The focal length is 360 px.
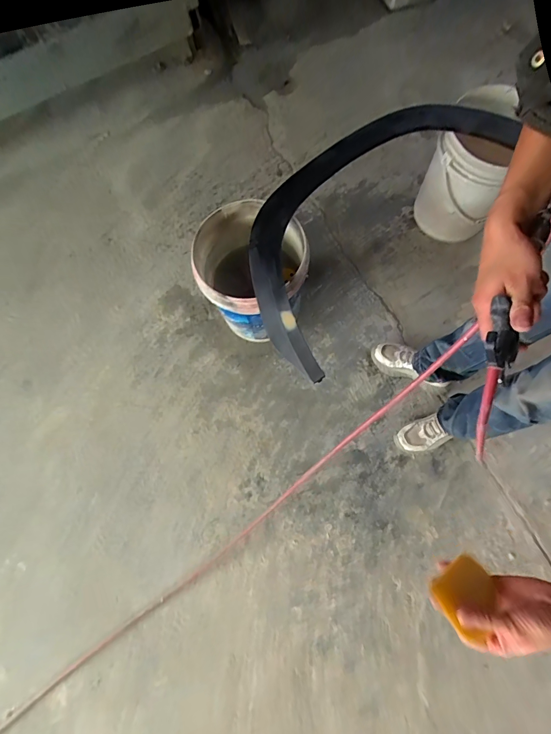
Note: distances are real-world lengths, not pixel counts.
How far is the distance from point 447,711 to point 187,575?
0.768 meters

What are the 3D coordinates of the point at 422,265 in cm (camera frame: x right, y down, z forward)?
(52.3, -36.2, 128.3)

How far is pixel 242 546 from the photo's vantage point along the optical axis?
106.2 centimetres

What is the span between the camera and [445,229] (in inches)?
49.32

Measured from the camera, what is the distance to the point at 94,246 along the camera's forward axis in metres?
1.361

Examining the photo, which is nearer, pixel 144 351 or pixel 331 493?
pixel 331 493

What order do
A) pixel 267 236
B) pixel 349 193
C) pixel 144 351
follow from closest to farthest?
pixel 267 236, pixel 144 351, pixel 349 193

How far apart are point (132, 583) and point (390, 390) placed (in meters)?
0.971

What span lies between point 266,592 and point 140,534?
41.1 centimetres

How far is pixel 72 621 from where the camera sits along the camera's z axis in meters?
1.025

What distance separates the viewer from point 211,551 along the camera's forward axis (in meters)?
1.069

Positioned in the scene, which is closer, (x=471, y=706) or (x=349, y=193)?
(x=471, y=706)

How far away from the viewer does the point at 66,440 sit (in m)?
1.161

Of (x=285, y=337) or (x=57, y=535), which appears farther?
(x=57, y=535)

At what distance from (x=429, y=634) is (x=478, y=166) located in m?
1.303

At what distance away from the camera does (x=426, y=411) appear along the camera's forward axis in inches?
45.41

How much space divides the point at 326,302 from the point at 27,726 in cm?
148.3

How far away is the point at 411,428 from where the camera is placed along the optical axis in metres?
1.083

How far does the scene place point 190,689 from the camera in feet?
3.231

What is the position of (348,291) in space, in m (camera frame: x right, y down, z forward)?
(0.262, -0.269, 1.284)

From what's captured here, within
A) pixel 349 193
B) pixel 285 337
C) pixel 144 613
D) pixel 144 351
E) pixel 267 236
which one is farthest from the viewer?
pixel 349 193

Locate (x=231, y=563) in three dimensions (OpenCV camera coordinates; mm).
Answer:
(-128, 574, 1053)

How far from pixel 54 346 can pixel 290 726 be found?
1.335m
